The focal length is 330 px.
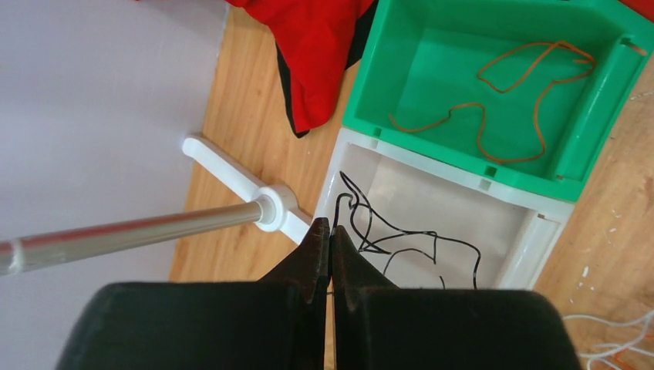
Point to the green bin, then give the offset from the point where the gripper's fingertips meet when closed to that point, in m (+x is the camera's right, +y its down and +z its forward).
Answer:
[594,100], offset (0.173, -0.076, 0.067)

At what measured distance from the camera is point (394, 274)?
33.8 centimetres

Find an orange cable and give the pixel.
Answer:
(513,160)

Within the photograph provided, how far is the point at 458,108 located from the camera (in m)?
0.301

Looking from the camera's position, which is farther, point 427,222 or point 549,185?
point 427,222

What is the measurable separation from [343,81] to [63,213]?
1.224 feet

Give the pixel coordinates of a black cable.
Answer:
(401, 247)

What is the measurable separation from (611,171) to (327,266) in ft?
0.862

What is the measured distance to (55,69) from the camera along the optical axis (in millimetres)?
339

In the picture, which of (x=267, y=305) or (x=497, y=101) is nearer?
(x=267, y=305)

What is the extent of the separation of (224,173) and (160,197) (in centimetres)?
12.7

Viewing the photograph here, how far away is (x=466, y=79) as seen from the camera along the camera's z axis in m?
0.296

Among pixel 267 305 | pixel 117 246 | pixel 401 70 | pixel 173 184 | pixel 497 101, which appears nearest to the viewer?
pixel 267 305

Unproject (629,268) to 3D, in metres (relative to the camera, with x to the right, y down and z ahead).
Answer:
(0.222, 0.060, 0.246)

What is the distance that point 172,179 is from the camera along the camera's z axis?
0.502m

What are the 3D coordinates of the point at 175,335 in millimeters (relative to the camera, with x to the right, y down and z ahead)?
(-15, 14, 31)

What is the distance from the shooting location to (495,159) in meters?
0.285

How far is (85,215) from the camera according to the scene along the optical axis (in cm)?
42.2

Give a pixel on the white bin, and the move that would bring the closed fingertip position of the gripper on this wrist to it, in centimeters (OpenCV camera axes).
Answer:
(532, 239), offset (14.6, 1.9, 9.2)

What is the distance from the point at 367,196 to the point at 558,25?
0.214 metres

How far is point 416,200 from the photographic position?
329mm
